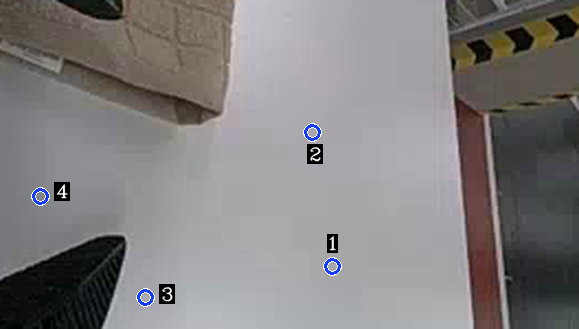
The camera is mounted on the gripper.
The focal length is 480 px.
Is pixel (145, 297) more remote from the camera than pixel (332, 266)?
no
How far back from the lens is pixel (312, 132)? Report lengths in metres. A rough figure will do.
The depth is 0.38 m.
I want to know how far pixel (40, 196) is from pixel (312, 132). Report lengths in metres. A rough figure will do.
Approximately 0.21 m.
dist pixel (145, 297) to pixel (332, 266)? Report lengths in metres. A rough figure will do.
Roughly 0.16 m in a straight line.
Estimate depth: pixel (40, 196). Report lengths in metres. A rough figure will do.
Its depth is about 0.23 m.
